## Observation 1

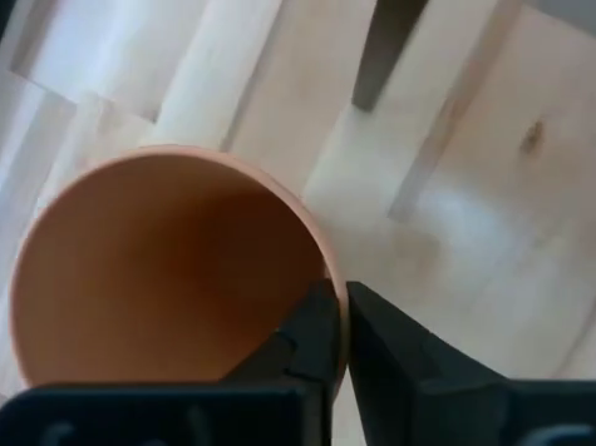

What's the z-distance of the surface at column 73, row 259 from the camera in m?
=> Roughly 0.116 m.
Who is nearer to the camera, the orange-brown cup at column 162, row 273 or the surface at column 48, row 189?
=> It looks like the orange-brown cup at column 162, row 273 is nearer.
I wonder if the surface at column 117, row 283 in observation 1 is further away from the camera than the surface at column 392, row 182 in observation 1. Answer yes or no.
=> no
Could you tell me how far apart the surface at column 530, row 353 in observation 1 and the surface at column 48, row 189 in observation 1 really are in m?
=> That's roughly 0.284 m.
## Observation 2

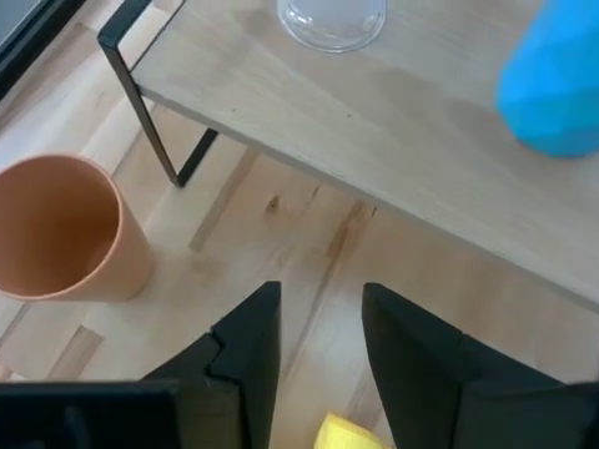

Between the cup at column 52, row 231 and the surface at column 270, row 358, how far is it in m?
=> Estimated: 0.267 m.
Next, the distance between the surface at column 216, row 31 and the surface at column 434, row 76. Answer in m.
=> The distance is about 0.131 m.
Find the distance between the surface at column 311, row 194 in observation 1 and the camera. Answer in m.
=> 0.220 m or so.
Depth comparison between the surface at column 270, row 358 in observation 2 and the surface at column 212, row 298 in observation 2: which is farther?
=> My answer is the surface at column 212, row 298 in observation 2.
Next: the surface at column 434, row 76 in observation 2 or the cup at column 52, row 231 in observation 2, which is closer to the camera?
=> Going with the surface at column 434, row 76 in observation 2.
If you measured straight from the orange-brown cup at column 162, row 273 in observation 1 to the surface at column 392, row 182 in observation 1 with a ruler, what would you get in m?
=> Just about 0.126 m.
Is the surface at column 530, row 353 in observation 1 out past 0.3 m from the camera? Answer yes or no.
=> no
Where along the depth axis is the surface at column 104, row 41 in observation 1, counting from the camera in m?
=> I'd say 0.226 m.
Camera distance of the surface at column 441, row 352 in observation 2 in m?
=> Roughly 0.067 m from the viewpoint.
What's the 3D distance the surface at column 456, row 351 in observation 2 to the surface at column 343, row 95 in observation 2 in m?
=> approx 0.189 m
